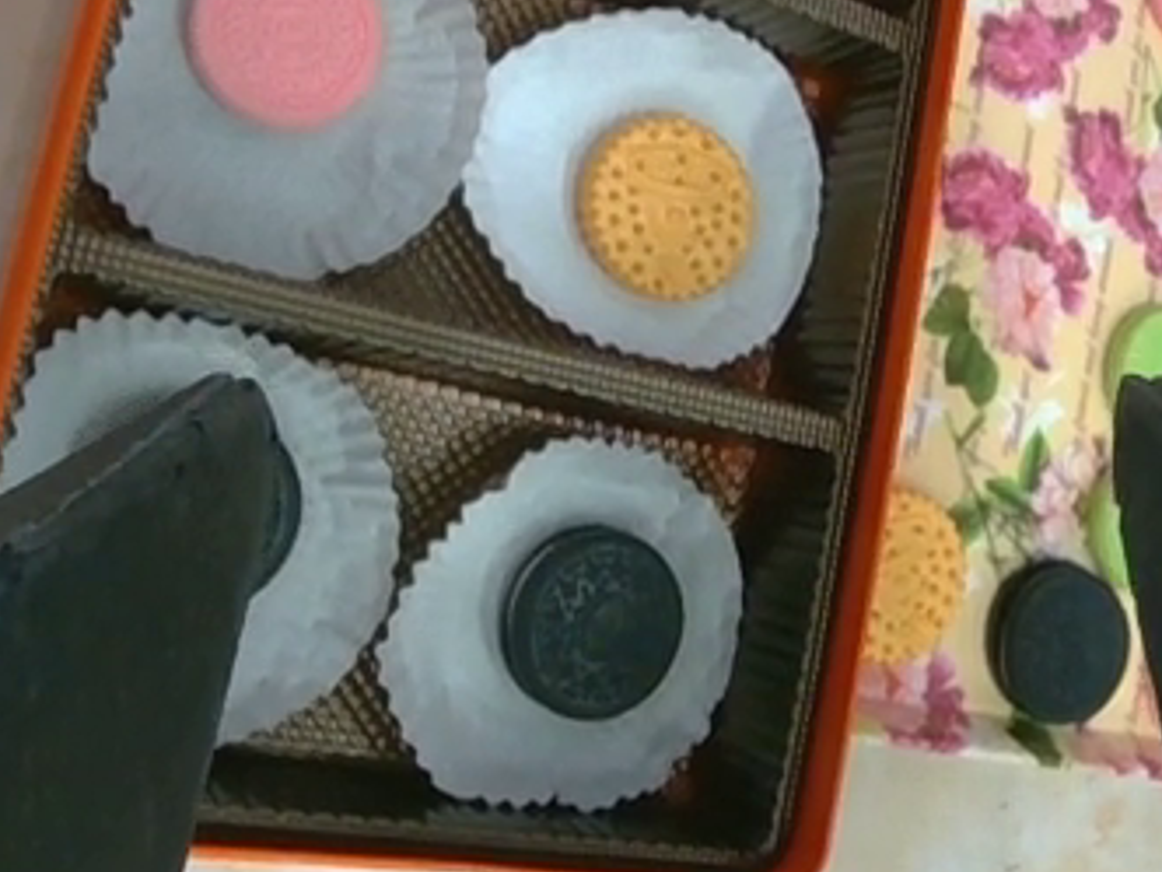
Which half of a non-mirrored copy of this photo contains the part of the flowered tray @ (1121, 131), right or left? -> Right.
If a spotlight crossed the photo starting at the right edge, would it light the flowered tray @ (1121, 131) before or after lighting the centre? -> Before.
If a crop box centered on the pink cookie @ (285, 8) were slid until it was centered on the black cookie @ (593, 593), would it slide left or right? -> Right.
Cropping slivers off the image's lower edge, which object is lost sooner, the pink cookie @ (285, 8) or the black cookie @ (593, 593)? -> The black cookie.
